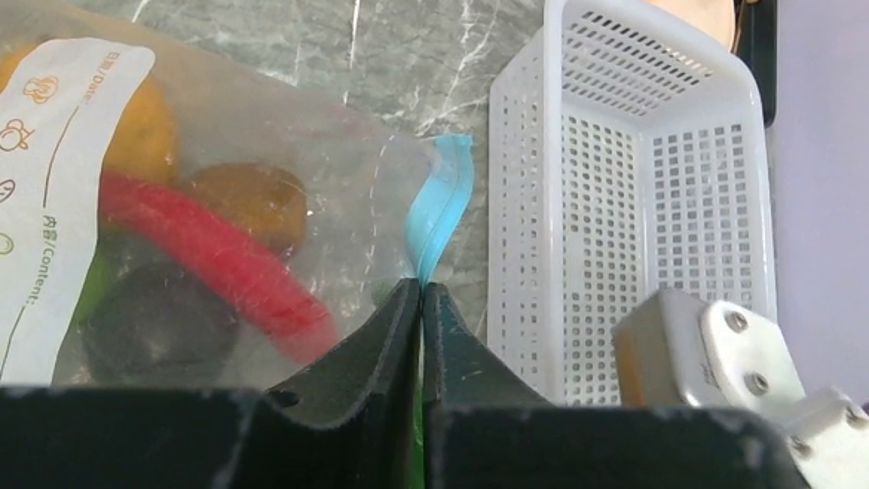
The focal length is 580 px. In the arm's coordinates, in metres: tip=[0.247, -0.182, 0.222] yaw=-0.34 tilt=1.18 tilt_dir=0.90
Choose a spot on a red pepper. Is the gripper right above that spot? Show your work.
Red pepper: at (235, 266)
Spot straight below the gripper: (206, 310)
Offset right in the picture ≈ 0.003 m
Offset up in the picture ≈ 0.020 m
Picture right, in the arm's axes = (cos(yaw), sin(yaw)) = (cos(-0.34), sin(-0.34)) = (0.943, -0.333)
Picture up, in the arm's axes = (-sin(yaw), cos(yaw)) = (0.333, 0.943)
Move = offset right · picture right + offset up · picture up = 0.003 · (0.943, -0.333) + 0.020 · (0.333, 0.943) = (0.009, 0.018) m
Target = tip + move = (0.247, -0.182) + (0.009, 0.018) = (0.256, -0.164) m
Length of the move = √(0.009² + 0.018²) = 0.02012 m
Lined up (within 0.02 m)? 0.02012 ≥ 0.02, so no
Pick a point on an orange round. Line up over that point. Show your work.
Orange round: at (143, 150)
Spot straight below the gripper: (206, 310)
Offset right in the picture ≈ -0.038 m
Offset up in the picture ≈ 0.076 m
Picture right, in the arm's axes = (cos(yaw), sin(yaw)) = (cos(-0.34), sin(-0.34)) = (0.943, -0.333)
Picture up, in the arm's axes = (-sin(yaw), cos(yaw)) = (0.333, 0.943)
Move = offset right · picture right + offset up · picture up = -0.038 · (0.943, -0.333) + 0.076 · (0.333, 0.943) = (-0.011, 0.084) m
Target = tip + move = (0.247, -0.182) + (-0.011, 0.084) = (0.236, -0.098) m
Length of the move = √((-0.011)² + 0.084²) = 0.085 m
Lined up before moving (within 0.02 m)? 0.085 ≥ 0.02, so no
